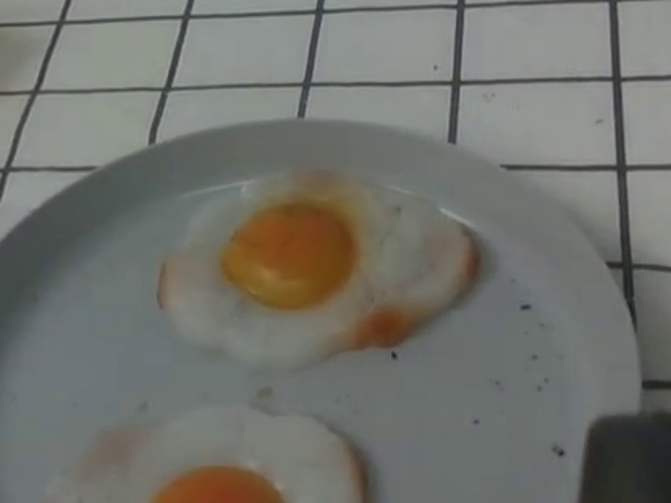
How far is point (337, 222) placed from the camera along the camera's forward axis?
42.7 cm

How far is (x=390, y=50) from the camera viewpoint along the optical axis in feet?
1.618

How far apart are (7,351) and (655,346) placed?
0.175 m

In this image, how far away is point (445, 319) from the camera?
0.408 m

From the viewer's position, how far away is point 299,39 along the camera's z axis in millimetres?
503

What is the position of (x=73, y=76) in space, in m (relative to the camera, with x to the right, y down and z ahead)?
(-0.091, -0.061, 0.505)

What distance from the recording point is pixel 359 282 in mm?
414

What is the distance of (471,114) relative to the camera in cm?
46.6

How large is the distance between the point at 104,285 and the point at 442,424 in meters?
0.109

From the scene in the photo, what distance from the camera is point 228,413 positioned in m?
0.389

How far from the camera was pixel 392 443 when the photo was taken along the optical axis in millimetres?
383

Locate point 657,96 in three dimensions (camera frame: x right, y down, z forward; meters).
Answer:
(0.095, -0.047, 0.462)

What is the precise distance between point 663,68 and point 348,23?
10.3 cm

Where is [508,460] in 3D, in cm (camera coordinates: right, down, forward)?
(4.1, 5.1, 37.5)

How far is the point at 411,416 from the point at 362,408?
13 mm

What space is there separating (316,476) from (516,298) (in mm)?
80

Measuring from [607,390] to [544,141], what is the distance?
100mm

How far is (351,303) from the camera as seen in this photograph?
0.411 meters
